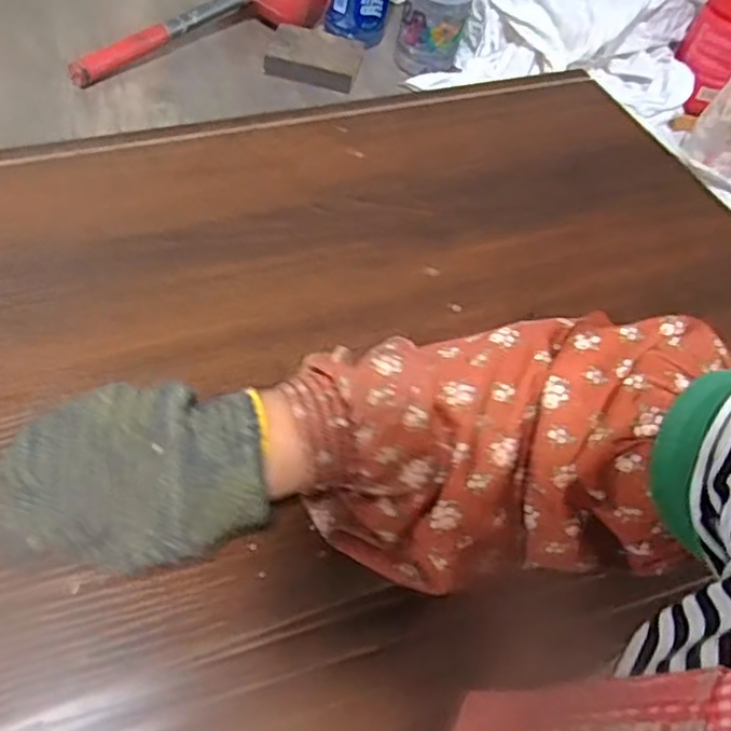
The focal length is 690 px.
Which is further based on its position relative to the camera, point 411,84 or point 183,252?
point 411,84

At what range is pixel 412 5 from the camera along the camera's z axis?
0.678 meters

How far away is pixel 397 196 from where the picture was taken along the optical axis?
505 millimetres

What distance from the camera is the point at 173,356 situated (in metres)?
0.402

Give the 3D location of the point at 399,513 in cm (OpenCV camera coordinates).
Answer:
(1.4, 6.9, 34.7)

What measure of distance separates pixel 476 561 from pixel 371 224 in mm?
240

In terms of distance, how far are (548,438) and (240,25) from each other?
0.607m

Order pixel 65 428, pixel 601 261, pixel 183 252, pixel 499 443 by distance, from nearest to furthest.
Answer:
1. pixel 65 428
2. pixel 499 443
3. pixel 183 252
4. pixel 601 261

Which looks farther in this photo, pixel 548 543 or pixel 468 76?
pixel 468 76

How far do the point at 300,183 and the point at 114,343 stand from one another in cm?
18.6

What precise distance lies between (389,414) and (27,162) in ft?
1.081

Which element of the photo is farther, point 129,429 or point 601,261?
point 601,261

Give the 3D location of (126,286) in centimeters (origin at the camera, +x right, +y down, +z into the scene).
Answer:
(-15.0, -5.0, 41.8)

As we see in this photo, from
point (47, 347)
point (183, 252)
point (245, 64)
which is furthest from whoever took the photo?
point (245, 64)

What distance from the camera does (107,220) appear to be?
443 millimetres

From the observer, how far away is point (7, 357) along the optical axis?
0.378 m

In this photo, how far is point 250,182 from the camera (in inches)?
19.29

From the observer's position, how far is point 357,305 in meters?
0.449

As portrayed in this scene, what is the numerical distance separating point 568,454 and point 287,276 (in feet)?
0.683

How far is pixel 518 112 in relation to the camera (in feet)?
1.914

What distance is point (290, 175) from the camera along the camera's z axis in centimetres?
50.0

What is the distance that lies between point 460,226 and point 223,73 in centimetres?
35.1

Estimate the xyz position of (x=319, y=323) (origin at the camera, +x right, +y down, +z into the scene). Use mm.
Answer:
(-30, -27, 436)
